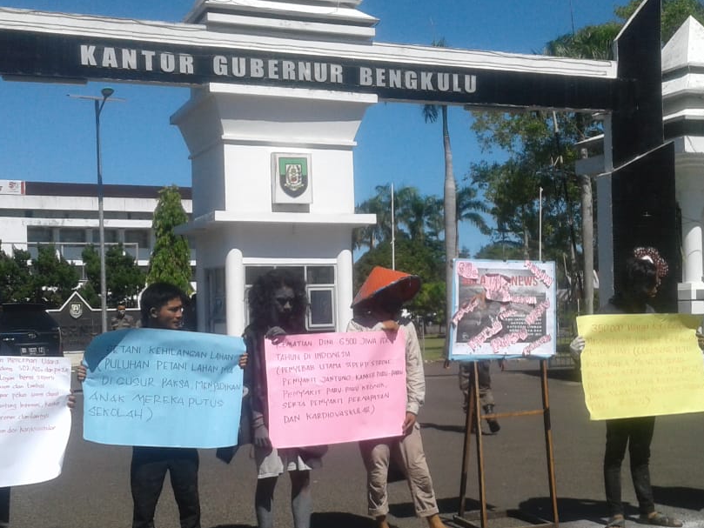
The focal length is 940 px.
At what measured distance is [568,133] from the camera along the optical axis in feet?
114

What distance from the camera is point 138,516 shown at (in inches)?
223

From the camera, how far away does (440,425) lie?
41.6 feet

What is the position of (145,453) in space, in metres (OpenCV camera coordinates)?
(-1.27, 1.17, 5.77)

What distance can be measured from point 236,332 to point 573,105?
8489mm

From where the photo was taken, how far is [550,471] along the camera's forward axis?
674 centimetres

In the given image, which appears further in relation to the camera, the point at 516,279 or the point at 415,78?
the point at 415,78

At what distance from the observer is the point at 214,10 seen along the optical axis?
1852 centimetres

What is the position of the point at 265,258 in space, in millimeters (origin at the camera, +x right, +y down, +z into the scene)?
(-1711, -102, 18695)

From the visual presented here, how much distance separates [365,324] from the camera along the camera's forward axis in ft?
21.3

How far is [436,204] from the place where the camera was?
218 ft

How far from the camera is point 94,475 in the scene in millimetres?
9329

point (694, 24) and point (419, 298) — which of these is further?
point (419, 298)

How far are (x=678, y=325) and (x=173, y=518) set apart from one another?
417 centimetres

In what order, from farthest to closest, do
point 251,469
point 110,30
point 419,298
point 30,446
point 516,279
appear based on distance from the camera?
point 419,298 > point 110,30 > point 251,469 > point 516,279 > point 30,446

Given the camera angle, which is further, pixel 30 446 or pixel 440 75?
pixel 440 75

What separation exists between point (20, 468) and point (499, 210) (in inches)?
1362

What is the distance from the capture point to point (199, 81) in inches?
671

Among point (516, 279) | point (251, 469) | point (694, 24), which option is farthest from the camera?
point (694, 24)

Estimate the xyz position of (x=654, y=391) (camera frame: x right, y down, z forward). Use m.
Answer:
(2.21, 0.94, 6.89)

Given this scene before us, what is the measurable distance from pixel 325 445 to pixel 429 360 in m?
22.3

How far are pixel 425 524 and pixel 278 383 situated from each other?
1.89 meters

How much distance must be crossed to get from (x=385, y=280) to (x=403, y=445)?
1131mm
